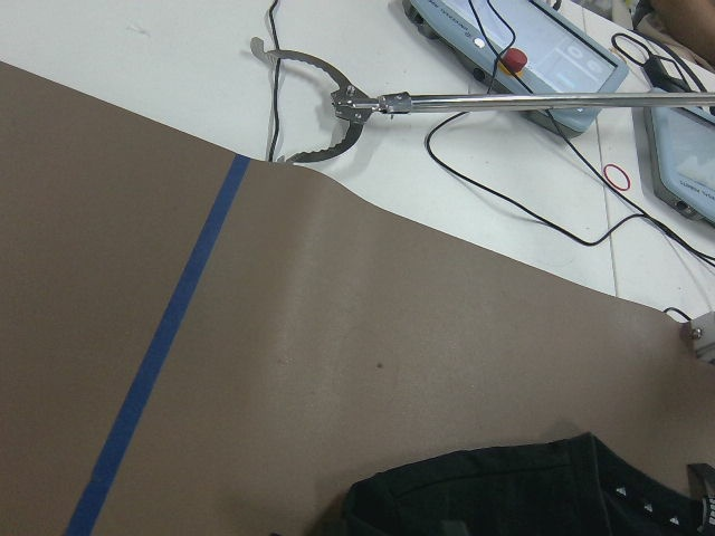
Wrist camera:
Along the viewing direction, how far away is pixel (152,219)? A rough figure will do. Roughly 307 mm.
what depth is pixel (324,462) at
A rough figure will do. Around 273 mm.
Tell me the distance between pixel (247,29) and pixel (124,369). A rough figure will do. That's roughly 448 mm.
